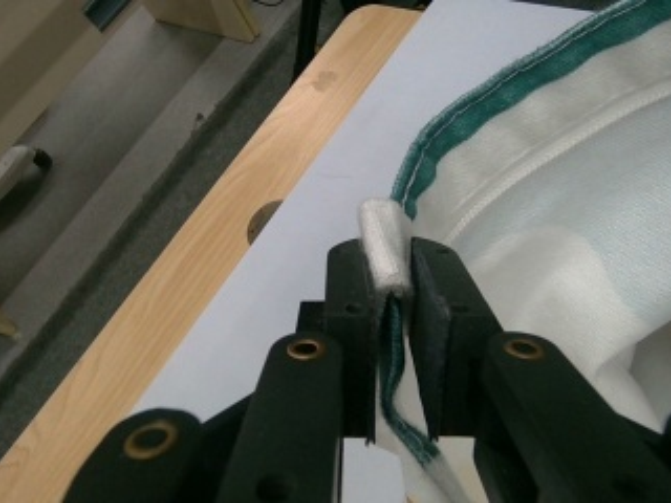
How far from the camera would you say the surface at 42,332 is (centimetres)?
Looks like 125.8 centimetres.
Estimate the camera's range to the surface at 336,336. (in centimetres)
7.8 centimetres from the camera.
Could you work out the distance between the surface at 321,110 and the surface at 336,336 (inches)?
approx 14.4 inches
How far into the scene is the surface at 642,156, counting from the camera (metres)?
About 0.143 metres from the camera.
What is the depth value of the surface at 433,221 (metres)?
0.127 metres.
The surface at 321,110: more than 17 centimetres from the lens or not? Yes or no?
Yes
